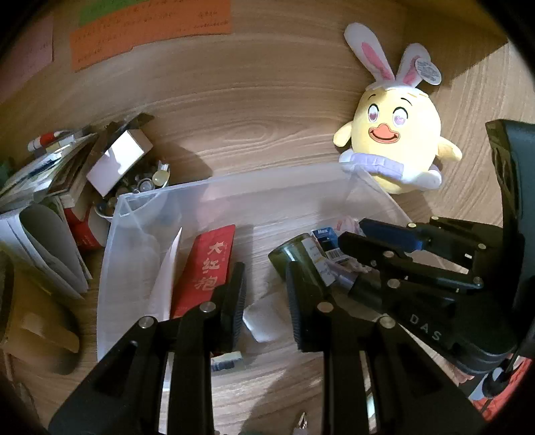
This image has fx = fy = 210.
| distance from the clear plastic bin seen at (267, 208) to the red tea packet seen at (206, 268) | 0.094 meters |
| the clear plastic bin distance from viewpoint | 0.227 meters |
